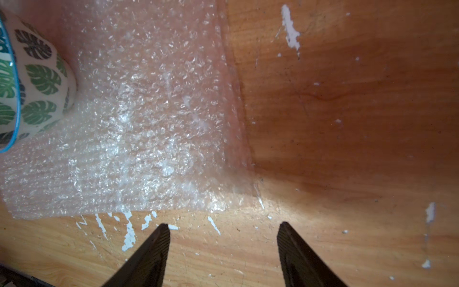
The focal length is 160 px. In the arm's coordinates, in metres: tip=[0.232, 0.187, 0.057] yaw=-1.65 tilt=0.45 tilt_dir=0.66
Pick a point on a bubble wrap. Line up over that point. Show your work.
Bubble wrap: pixel (147, 146)
Where the gripper would land: (241, 198)
Offset right in the image: about -0.089 m
Offset up in the image: about 0.037 m
Image right, in the arm's axes = (cos(yaw), sin(yaw)) = (cos(-1.65), sin(-1.65)) = (-0.079, -0.997)
Image up, in the arm's axes = (-sin(yaw), cos(yaw)) = (0.997, -0.079)
Move = offset right * image right + offset up * image up = -0.089 * (-0.079, -0.997) + 0.037 * (0.997, -0.079) = (0.044, 0.086) m
Goal = tip + move = (0.232, 0.187) + (0.044, 0.086) = (0.276, 0.273) m
Distance to move = sqrt(0.044^2 + 0.086^2) = 0.097 m
Lined up to begin with (within 0.02 m)? 0.097 >= 0.02, so no
